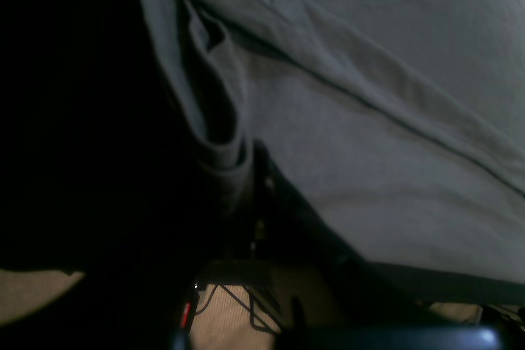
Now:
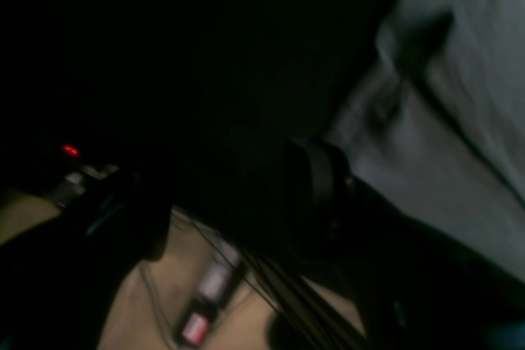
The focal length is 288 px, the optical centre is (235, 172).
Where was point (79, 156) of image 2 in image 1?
moved
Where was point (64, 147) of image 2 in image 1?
moved
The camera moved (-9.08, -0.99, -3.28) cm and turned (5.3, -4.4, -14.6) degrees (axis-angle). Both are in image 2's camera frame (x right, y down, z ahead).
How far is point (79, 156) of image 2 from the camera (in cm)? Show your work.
Match in image 1: it moved, so can't triangulate
Estimated depth ~ 11.1 cm
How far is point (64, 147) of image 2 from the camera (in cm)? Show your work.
Match in image 1: it moved, so can't triangulate
Estimated depth ~ 10.9 cm
